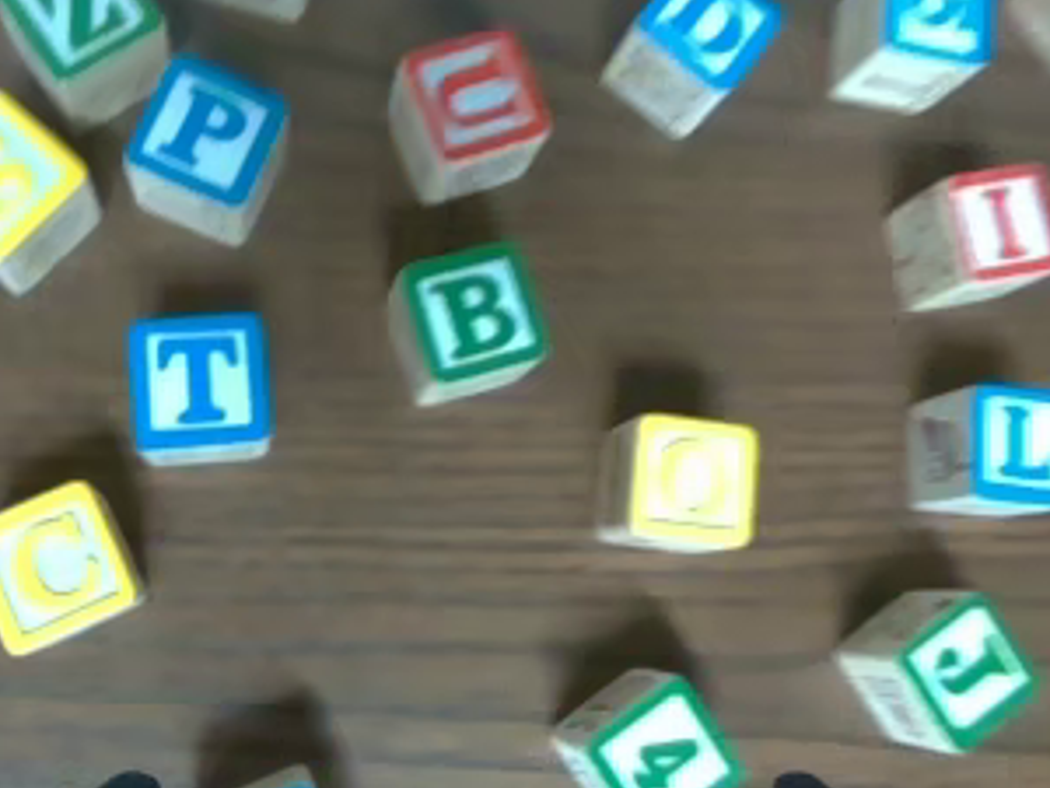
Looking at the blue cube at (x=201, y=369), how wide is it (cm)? It measures about 3.0 centimeters.
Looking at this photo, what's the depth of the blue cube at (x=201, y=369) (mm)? Roughly 258 millimeters from the viewpoint.
